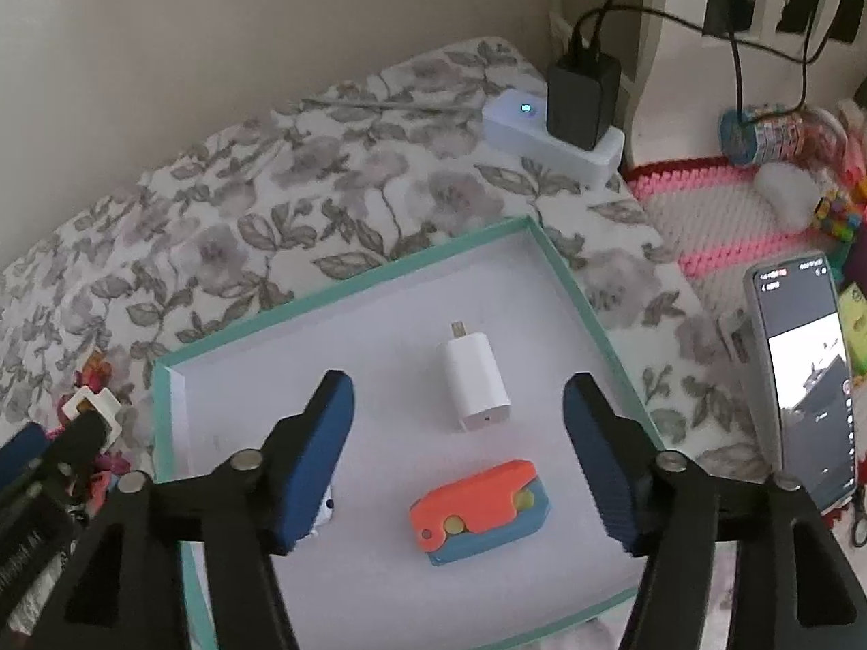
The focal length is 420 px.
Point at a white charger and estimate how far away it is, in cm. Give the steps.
Pixel: (475, 382)
Edge pixels: (448, 382), (497, 365)
Apparent size = sqrt((497 - 448)^2 + (382 - 365)^2) = 52 px
True size: about 2.6 cm
Depth = focal length * true size / apparent size = 420 * 2.6 / 52 = 21.0 cm
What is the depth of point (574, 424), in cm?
9.9
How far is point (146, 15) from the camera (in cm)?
32.3
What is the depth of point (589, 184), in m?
0.31
